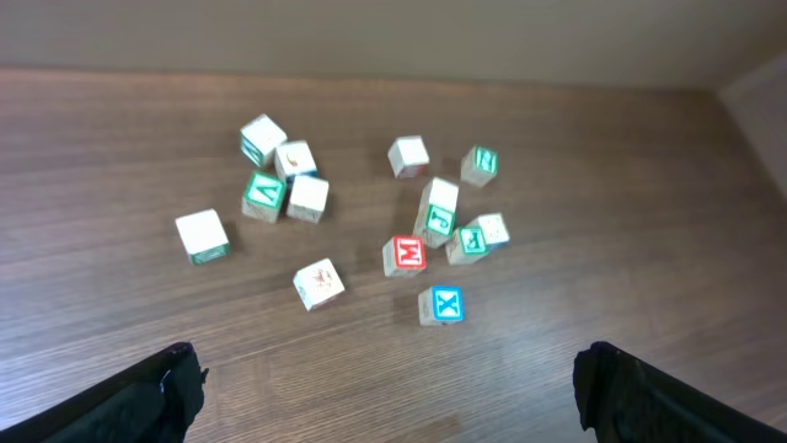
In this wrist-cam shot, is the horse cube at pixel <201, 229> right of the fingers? no
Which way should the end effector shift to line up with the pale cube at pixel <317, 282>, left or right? left
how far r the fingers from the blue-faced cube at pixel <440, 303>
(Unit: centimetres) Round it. 27
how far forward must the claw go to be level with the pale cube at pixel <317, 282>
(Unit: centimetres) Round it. 20
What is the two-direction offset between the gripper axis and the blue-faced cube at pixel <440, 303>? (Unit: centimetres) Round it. 4 to the right; 15 down
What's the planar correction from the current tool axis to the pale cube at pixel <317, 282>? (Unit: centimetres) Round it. 6 to the left; 12 down
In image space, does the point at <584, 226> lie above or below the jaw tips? above
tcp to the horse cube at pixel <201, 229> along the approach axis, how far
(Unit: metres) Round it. 0.21
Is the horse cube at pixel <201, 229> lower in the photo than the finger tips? no
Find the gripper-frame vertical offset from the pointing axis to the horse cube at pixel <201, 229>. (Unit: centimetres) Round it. 7 down
